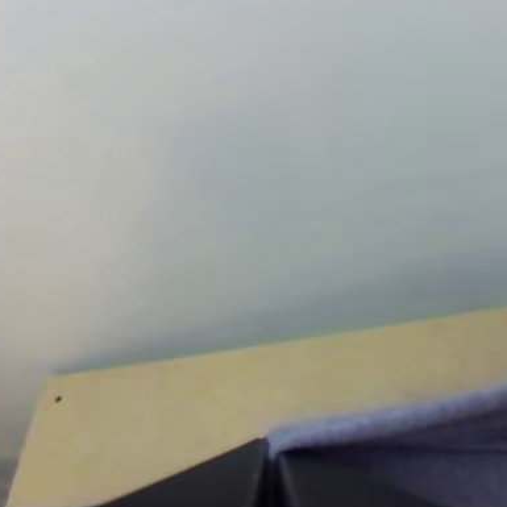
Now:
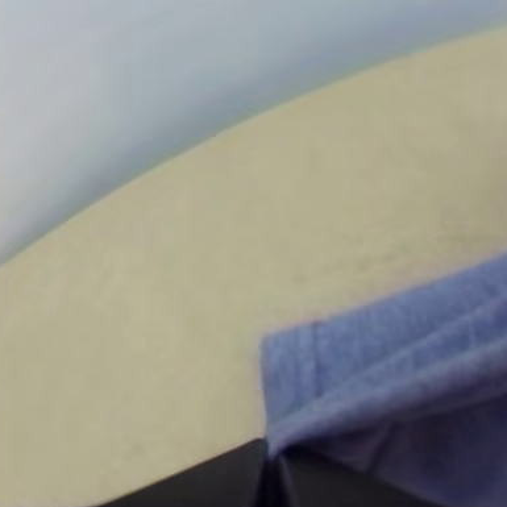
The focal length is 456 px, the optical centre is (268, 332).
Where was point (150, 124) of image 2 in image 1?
[276, 301]
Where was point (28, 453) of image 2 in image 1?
out of view
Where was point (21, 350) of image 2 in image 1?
[105, 476]
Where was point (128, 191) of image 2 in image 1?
[239, 359]
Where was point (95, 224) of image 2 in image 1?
[201, 380]
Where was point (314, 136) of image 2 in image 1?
[425, 374]
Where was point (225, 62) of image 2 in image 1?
[362, 269]
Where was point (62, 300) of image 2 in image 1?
[158, 447]
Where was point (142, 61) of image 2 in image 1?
[290, 247]
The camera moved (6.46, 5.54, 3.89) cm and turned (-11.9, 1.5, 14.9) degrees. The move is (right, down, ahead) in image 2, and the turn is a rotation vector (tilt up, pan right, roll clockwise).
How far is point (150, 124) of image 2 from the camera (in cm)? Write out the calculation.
Match in image 1: (276, 301)
Lens distortion: too large to triangulate
Depth by eye ≈ 28.9 cm
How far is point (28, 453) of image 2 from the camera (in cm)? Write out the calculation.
Match in image 1: out of view, so can't triangulate
Depth by eye ≈ 23.3 cm
